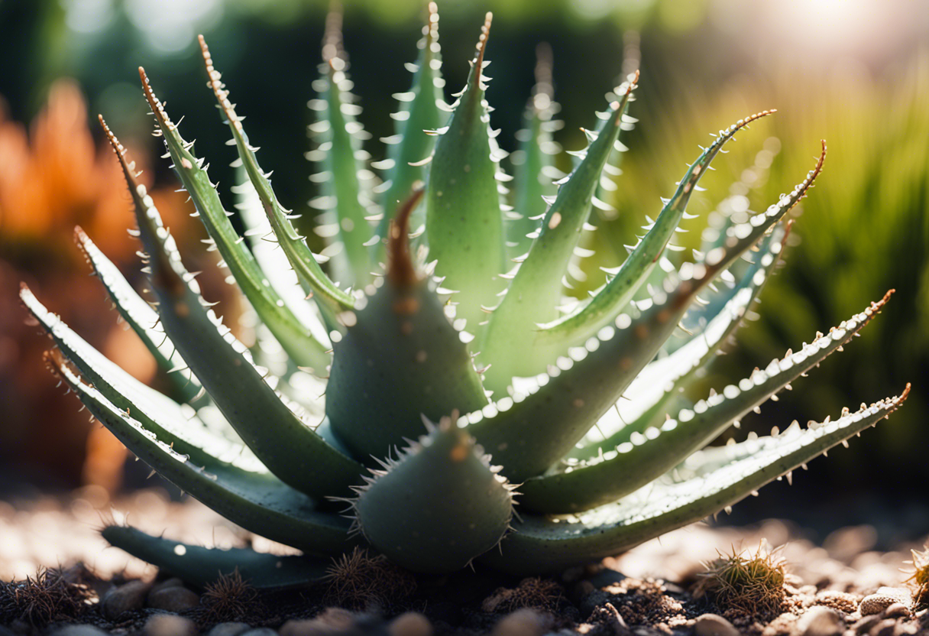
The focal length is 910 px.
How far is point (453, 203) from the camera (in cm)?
46.5
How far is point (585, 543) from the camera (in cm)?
40.6
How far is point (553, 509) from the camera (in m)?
0.43
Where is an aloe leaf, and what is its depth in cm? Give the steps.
Location: (674, 501)
Edge pixels: (495, 567), (907, 392)
Apparent span = √((907 − 495)² + (567 − 392)²) = 448 px
Physical span ≈ 20.2 cm
Distance = focal length × physical span ÷ apparent span = 910 × 20.2 ÷ 448 = 41.0 cm
